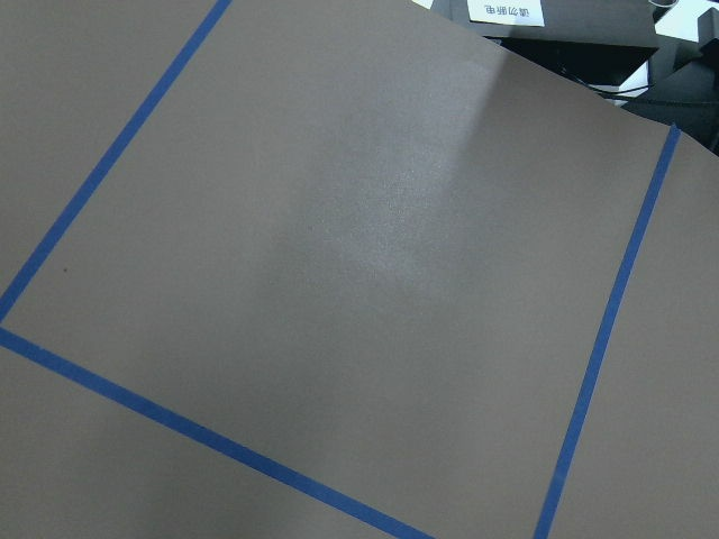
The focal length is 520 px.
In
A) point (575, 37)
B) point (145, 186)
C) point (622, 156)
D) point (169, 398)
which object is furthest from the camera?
point (575, 37)

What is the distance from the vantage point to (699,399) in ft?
1.330

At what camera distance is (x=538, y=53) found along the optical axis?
0.538 meters

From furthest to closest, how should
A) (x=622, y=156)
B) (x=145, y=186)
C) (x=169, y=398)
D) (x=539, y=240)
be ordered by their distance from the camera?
(x=622, y=156), (x=539, y=240), (x=145, y=186), (x=169, y=398)

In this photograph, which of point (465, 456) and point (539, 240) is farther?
point (539, 240)

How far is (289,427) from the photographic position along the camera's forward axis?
1.166ft

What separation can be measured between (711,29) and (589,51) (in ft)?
0.510

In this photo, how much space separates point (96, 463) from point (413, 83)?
0.372 m

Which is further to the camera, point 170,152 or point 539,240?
point 539,240

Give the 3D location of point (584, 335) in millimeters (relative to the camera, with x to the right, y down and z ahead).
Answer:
(176, 53, 405)

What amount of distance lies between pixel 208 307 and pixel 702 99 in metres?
0.555

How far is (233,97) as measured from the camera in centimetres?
41.4

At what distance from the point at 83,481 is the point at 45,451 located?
0.031 m

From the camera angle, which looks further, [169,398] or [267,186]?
[267,186]

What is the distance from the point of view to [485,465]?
0.368 meters

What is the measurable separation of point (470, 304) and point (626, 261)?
143 mm

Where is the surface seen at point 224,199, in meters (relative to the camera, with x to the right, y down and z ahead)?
(-0.102, -0.052, 0.391)

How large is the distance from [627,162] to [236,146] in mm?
334

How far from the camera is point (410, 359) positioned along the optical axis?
380mm

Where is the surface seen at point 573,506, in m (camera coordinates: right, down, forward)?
(0.153, 0.171, 0.370)

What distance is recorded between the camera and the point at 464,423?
374 mm

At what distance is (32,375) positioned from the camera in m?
0.340

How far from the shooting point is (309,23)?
1.451ft
